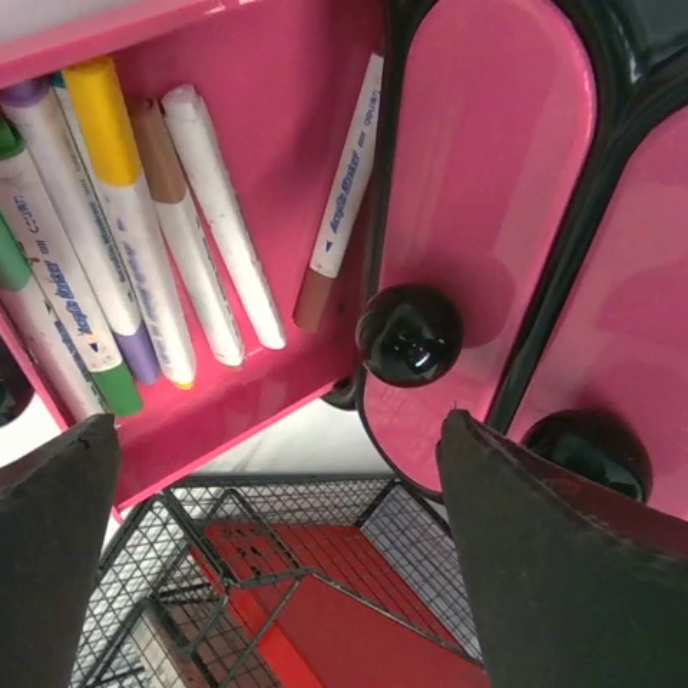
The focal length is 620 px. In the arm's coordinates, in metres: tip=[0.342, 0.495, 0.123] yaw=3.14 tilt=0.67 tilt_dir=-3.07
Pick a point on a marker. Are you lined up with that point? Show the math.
Marker: pixel (187, 118)
Spot straight below the gripper: (125, 263)
Error right in the image ~ 0.028 m
Error up in the image ~ 0.037 m
Image right, in the arm's axes = (cos(yaw), sin(yaw)) = (cos(3.14), sin(3.14)) = (-1.000, 0.002)
Image up, in the arm's axes = (-sin(yaw), cos(yaw)) = (-0.002, -1.000)
Move = error right * image right + error up * image up = 0.028 * (-1.000, 0.002) + 0.037 * (-0.002, -1.000) = (-0.028, -0.037) m
Goal = tip + move = (0.342, 0.495) + (-0.028, -0.037) = (0.314, 0.458) m
Length of the move = sqrt((-0.028)**2 + (-0.037)**2) = 0.046 m
Lined up (within 0.02 m)? 0.046 >= 0.02, so no
